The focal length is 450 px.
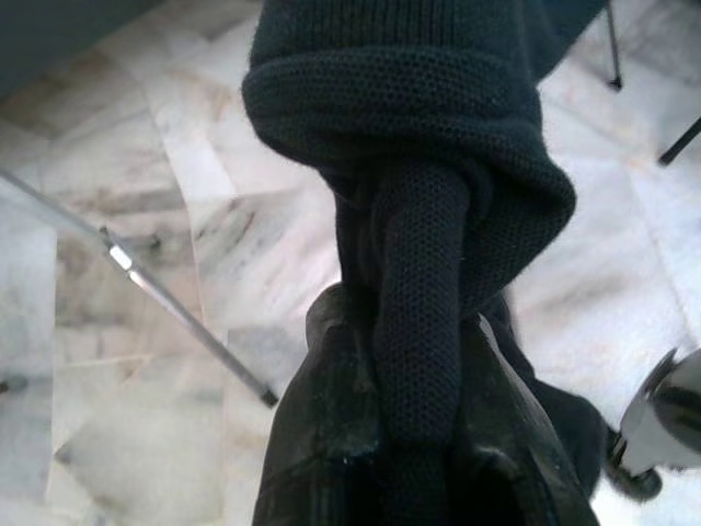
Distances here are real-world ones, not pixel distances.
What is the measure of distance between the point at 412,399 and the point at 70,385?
1.024 m

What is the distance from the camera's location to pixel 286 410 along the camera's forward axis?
64 millimetres

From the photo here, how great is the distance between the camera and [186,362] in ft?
2.876

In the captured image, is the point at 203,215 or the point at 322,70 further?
the point at 203,215

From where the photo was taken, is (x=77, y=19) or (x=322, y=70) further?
(x=77, y=19)

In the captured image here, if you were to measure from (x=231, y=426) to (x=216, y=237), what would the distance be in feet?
1.339

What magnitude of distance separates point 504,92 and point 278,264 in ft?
2.992

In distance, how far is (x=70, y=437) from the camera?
33.03 inches

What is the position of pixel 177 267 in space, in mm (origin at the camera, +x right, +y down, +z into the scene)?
(-391, 6, 966)

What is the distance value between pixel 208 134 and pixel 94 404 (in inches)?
26.51

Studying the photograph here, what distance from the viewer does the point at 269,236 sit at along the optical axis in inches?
38.74

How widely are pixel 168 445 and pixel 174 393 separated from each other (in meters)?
0.092

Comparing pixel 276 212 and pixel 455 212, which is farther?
pixel 276 212

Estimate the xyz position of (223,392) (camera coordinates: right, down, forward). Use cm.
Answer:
(-25.5, 24.3, 84.9)

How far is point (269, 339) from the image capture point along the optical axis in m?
0.886

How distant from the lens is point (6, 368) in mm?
898

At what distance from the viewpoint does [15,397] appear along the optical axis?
0.874 metres

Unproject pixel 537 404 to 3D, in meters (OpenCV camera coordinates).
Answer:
(0.025, 0.019, 0.061)

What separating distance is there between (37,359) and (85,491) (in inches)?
11.27

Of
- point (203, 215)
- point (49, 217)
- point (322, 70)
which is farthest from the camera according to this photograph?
point (203, 215)

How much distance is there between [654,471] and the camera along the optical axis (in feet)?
2.153

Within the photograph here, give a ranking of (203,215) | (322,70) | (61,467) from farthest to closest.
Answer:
1. (203,215)
2. (61,467)
3. (322,70)

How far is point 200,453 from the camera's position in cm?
81.1
